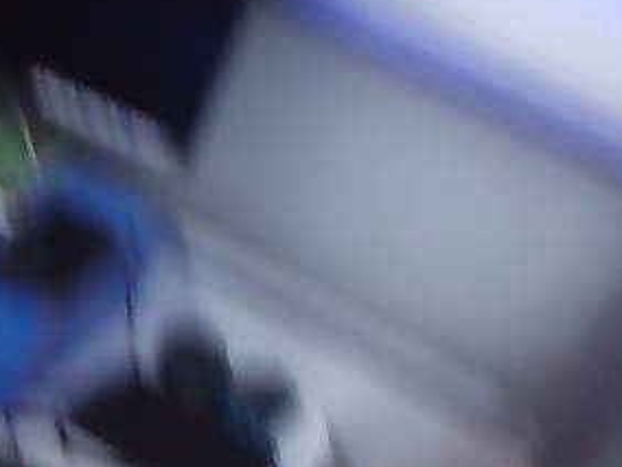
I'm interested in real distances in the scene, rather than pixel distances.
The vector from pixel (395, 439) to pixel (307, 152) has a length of 272 millimeters.
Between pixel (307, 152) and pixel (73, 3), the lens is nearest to pixel (73, 3).
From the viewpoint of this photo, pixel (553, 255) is 818 millimeters away.
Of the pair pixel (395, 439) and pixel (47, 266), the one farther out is pixel (395, 439).
